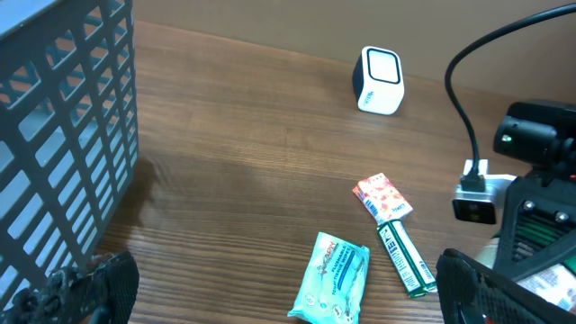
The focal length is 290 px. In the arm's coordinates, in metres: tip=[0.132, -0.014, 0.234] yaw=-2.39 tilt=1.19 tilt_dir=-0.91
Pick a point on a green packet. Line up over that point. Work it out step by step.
Green packet: pixel (418, 282)
Spot straight below the gripper: below the image
Offset right in the image ~ 0.214 m
Offset up in the image ~ 0.088 m
Image right, in the arm's axes = (cos(yaw), sin(yaw)) = (cos(-2.39), sin(-2.39)) = (-0.731, -0.683)
Image up, in the arm's axes = (-sin(yaw), cos(yaw)) = (0.683, -0.731)
Move = offset right * image right + offset up * image up = 0.214 * (-0.731, -0.683) + 0.088 * (0.683, -0.731) = (-0.096, -0.210) m
New position = tip + move = (0.132, -0.014) + (-0.096, -0.210) = (0.036, -0.224) m
Length of the move = sqrt((-0.096)**2 + (-0.210)**2) = 0.231 m
Already lined up (within 0.02 m)? 0.231 >= 0.02, so no
